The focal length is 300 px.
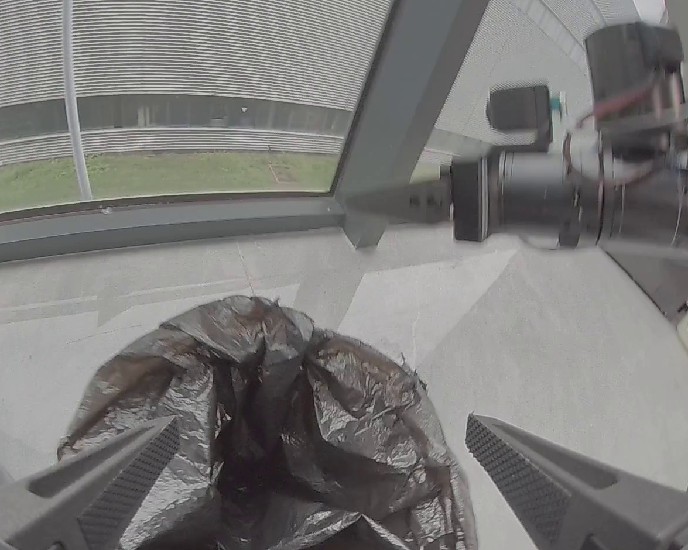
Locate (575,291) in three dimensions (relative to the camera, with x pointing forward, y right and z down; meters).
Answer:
(0.929, 0.814, 0.058)

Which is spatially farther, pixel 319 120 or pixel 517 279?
pixel 517 279

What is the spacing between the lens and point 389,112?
537 millimetres

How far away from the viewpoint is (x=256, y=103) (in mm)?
505

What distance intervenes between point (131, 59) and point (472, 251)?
91.5 centimetres

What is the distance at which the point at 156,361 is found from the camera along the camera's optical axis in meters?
0.155

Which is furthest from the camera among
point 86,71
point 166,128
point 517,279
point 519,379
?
point 517,279

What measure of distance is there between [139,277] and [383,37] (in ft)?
2.091

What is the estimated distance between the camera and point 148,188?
512 mm

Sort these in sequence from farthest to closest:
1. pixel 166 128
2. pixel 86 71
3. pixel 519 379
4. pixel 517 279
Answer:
pixel 517 279 > pixel 519 379 > pixel 166 128 > pixel 86 71

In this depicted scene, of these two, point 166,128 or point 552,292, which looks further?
point 552,292

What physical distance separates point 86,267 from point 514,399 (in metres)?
0.829

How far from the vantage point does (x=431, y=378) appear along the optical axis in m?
0.512

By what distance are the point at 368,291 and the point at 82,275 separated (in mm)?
536

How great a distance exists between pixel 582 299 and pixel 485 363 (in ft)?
2.125

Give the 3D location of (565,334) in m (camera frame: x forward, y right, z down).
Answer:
(0.728, 0.607, 0.163)

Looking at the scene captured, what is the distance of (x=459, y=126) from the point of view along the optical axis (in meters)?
0.751

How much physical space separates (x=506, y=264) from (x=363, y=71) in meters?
0.676

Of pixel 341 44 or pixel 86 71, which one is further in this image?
pixel 341 44

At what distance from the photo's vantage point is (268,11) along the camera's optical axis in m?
0.394

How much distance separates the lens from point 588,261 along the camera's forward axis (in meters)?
1.179

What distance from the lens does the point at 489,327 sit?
649 millimetres

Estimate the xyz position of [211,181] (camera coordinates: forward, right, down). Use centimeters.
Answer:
(57.4, -27.0, -19.4)
